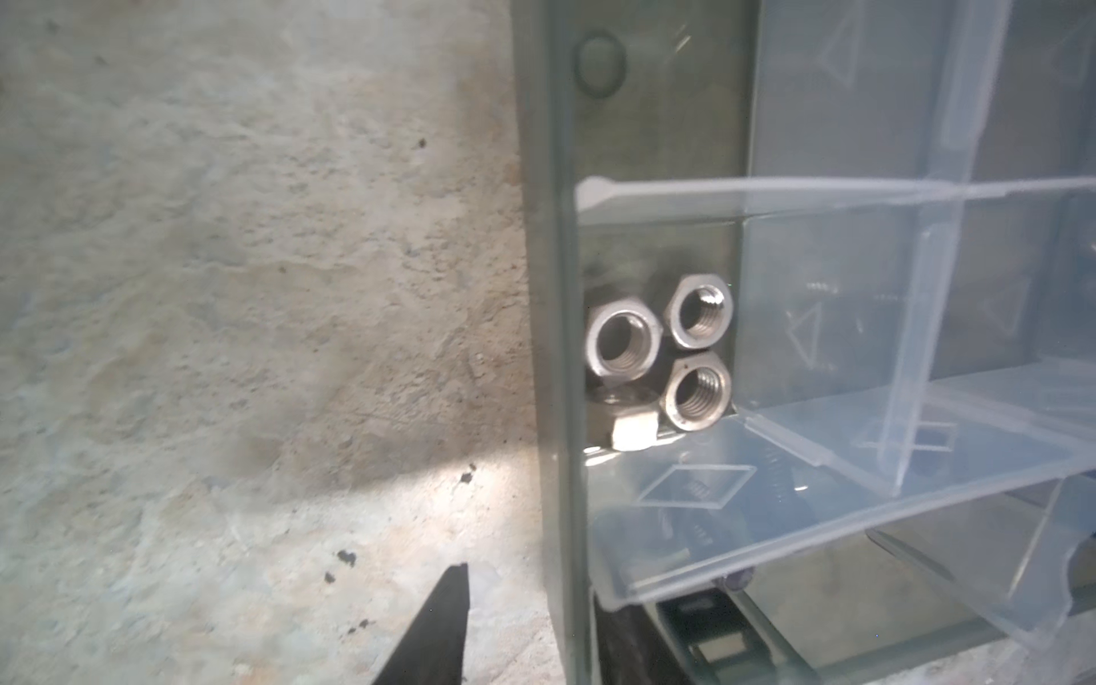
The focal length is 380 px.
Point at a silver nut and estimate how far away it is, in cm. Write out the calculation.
Position in the image: (694, 403)
Endpoints: (684, 430), (712, 352)
Size in pixels = sqrt((712 - 684)**2 + (430 - 352)**2) = 83 px
Actual size ~ 2.6 cm
Distance = focal length * actual size / size in pixels = 380 * 2.6 / 83 = 11.9 cm
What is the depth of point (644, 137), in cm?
11.1
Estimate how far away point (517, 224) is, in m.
0.114
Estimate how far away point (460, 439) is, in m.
0.126
